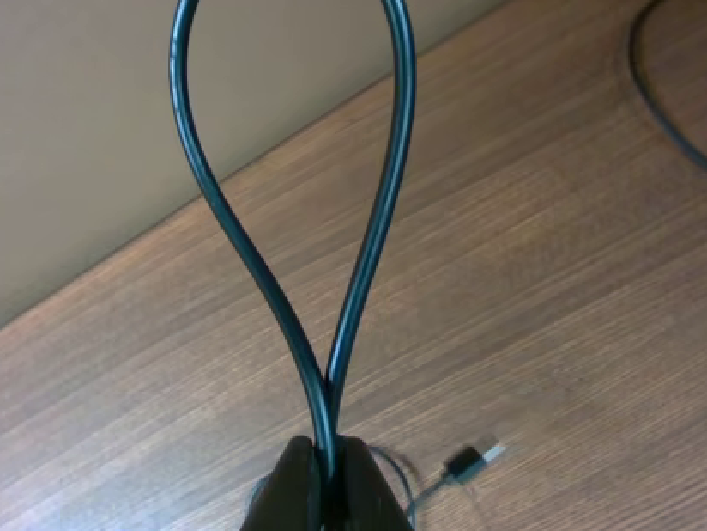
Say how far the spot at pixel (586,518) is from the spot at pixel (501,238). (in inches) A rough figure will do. I get 7 inches.
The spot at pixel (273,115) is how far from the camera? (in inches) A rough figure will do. That's 19 inches.
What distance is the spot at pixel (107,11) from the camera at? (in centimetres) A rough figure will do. Its depth is about 33 centimetres.
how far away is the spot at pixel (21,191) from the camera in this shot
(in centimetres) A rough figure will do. 41 centimetres.
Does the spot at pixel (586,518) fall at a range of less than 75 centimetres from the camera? Yes
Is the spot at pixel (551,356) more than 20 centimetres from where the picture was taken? Yes
